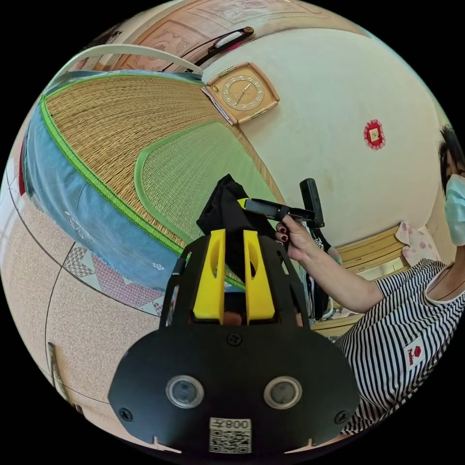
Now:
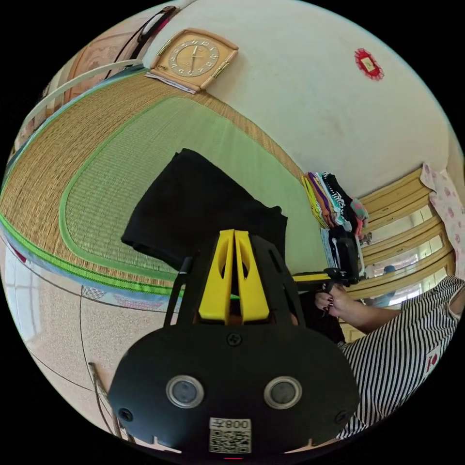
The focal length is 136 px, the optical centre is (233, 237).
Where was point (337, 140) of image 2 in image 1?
[327, 195]
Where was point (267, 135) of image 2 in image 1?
[272, 178]
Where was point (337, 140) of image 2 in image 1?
[326, 195]
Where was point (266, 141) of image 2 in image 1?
[271, 183]
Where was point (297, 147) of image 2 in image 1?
[293, 194]
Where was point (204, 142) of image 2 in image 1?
[237, 171]
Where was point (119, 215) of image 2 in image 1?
[189, 198]
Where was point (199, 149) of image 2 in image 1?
[234, 176]
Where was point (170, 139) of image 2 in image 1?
[219, 159]
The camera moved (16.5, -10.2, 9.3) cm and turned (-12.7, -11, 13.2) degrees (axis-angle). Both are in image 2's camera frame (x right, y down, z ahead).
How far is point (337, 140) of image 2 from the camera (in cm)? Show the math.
Match in image 1: (326, 195)
Lens distortion: too large to triangulate
Depth by eye ≈ 90.2 cm
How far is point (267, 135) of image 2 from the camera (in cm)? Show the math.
Match in image 1: (272, 178)
Lens distortion: too large to triangulate
Depth by eye ≈ 101.2 cm
